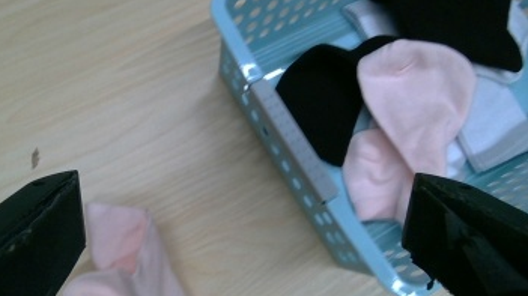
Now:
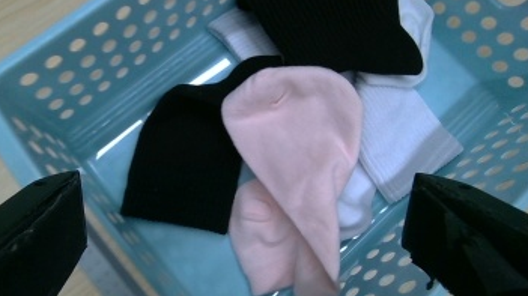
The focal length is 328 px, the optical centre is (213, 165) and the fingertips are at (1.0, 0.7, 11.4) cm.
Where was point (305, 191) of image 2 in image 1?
[420, 137]
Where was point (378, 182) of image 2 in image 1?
[470, 153]
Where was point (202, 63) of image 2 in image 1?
[333, 36]
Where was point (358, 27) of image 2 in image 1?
[473, 25]
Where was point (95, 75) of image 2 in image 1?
[267, 20]
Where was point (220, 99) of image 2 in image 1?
[356, 60]
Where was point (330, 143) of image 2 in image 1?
[443, 106]
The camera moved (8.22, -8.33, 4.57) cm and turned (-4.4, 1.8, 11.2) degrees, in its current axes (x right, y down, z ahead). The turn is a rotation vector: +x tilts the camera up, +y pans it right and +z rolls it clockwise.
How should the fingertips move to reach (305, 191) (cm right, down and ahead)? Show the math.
In image 1: (420, 137)
Lens distortion: small
Corrected for the turn = (420, 137) rotated by (4.4, -1.8, -11.2) degrees = (397, 74)
Disparity in y = 74 − 191 = -117 px
Pixels from centre = 74 − 165 = -91 px
Depth = (focal length × move down − pixels from centre × move ahead) ÷ disparity = (328 × (-8.33) − (-91) × 4.57) ÷ (-117) = (-2732.24 − (-415.87)) ÷ (-117) = -2316.37 ÷ (-117) = 19.8 cm
Right of the camera = (x − centre x) × depth ÷ focal length = (305 − 213) × 19.8 ÷ 328 = 5.6 cm
Down from the camera = (y − centre y) × depth ÷ focal length = (191 − 165) × 19.8 ÷ 328 = 1.6 cm
From the fingertips = (right, down, depth) − fingertips = (5.6, 1.6, 19.8) − (1.0, 0.7, 11.4) = (4.6, 0.9, 8.4) cm
Would closing now pinch that exact spot? no
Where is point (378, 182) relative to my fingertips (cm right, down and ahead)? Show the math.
In image 1: (470, 153)
Lens distortion: small
Corrected for the turn = (470, 153) rotated by (4.4, -1.8, -11.2) degrees = (447, 80)
Disparity in y = 80 − 182 = -102 px
Pixels from centre = 80 − 165 = -85 px
Depth = (focal length × move down − pixels from centre × move ahead) ÷ disparity = (328 × (-8.33) − (-85) × 4.57) ÷ (-102) = (-2732.24 − (-388.45)) ÷ (-102) = -2343.79 ÷ (-102) = 23.0 cm
Right of the camera = (x − centre x) × depth ÷ focal length = (378 − 213) × 23.0 ÷ 328 = 11.6 cm
Down from the camera = (y − centre y) × depth ÷ focal length = (182 − 165) × 23.0 ÷ 328 = 1.2 cm
From the fingertips = (right, down, depth) − fingertips = (11.6, 1.2, 23.0) − (1.0, 0.7, 11.4) = (10.6, 0.5, 11.6) cm
Would closing now pinch that exact spot? no
